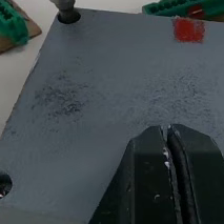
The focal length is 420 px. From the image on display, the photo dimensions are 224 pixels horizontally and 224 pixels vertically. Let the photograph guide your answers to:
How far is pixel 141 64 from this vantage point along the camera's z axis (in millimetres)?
117

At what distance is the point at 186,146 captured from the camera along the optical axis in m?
0.090

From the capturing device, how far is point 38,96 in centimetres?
11.3

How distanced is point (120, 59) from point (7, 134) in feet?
0.123

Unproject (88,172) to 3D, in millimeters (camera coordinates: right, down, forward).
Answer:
(-5, 14, 96)

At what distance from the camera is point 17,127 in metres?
0.107

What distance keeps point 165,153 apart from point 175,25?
0.163ft

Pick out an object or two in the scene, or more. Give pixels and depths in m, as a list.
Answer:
- lid (104,96): 0.111 m

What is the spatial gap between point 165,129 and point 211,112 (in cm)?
1.3

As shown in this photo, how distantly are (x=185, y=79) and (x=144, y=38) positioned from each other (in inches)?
0.76

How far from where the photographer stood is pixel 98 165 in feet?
0.319

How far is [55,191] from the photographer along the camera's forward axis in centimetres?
9.3

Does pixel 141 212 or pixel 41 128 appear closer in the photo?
pixel 141 212

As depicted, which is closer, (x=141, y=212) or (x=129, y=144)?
(x=141, y=212)

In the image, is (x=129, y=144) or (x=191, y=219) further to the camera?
(x=129, y=144)

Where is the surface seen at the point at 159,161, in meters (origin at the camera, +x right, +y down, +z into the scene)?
(0.010, 0.010, 0.087)

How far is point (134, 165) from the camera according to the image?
86 millimetres

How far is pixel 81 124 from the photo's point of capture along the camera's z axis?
4.15 inches
